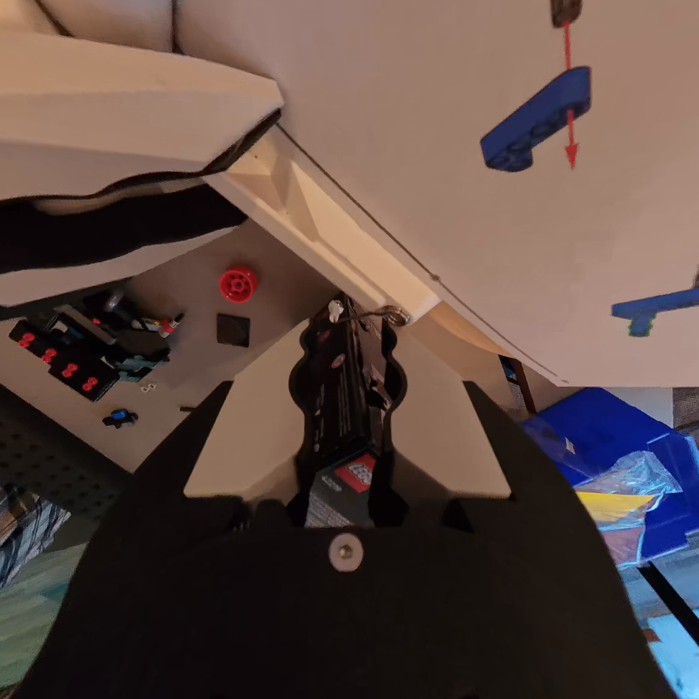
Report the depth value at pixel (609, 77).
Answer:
Approx. 4.5 cm
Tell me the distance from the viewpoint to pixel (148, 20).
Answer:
Approx. 6.3 cm
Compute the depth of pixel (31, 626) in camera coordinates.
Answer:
Approx. 244.1 cm
